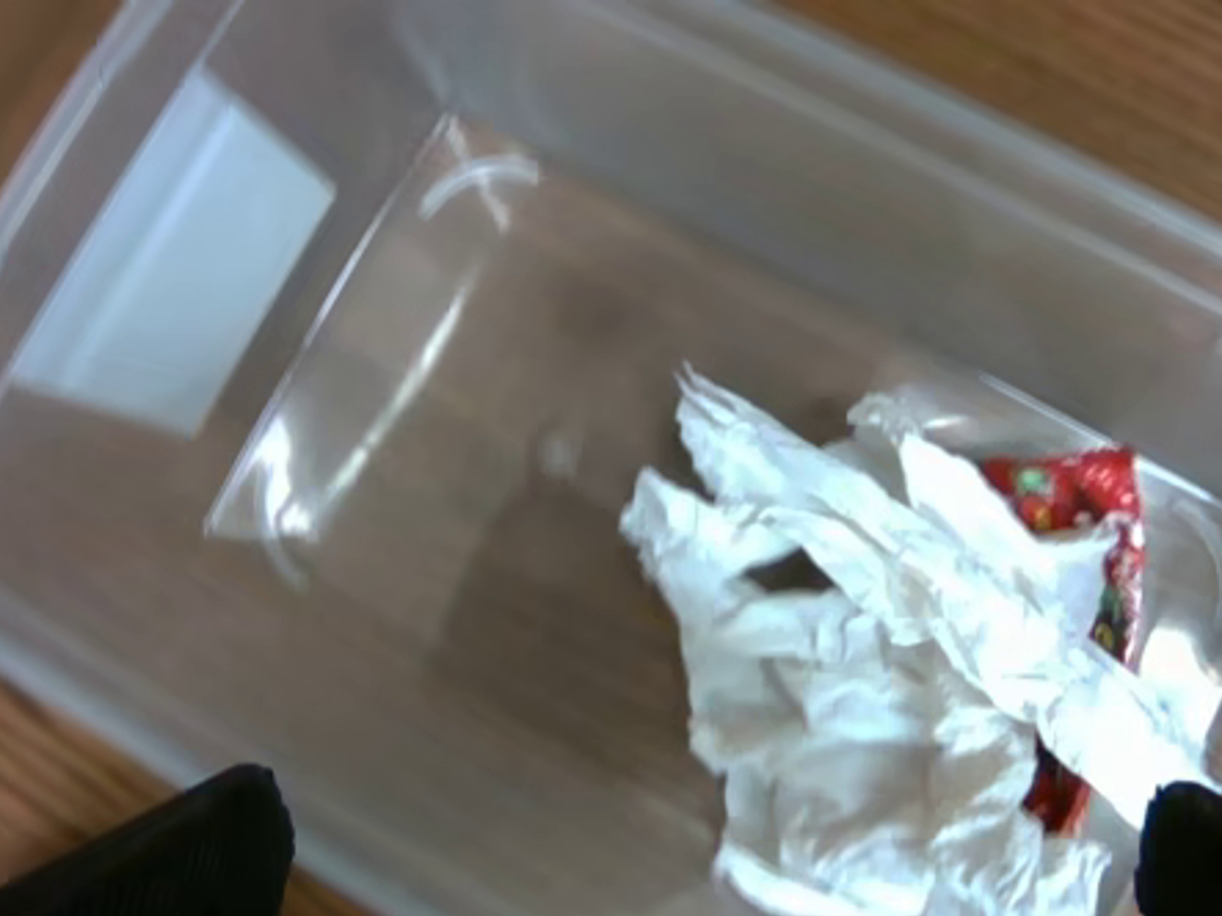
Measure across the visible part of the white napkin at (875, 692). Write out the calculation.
Physical span ~ 11.7 cm
Opposite edges: (751, 897), (996, 494)
Apparent span = sqrt((996 - 751)**2 + (897 - 494)**2) = 472 px
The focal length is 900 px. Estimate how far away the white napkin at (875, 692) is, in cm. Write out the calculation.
Distance = focal length * physical span / apparent span = 900 * 11.7 / 472 = 22.3 cm
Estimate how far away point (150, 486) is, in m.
0.249
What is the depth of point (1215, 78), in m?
0.271
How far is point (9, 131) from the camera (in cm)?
29.7
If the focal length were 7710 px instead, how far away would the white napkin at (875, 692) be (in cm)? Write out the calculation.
Distance = focal length * physical span / apparent span = 7710 * 11.7 / 472 = 191.1 cm
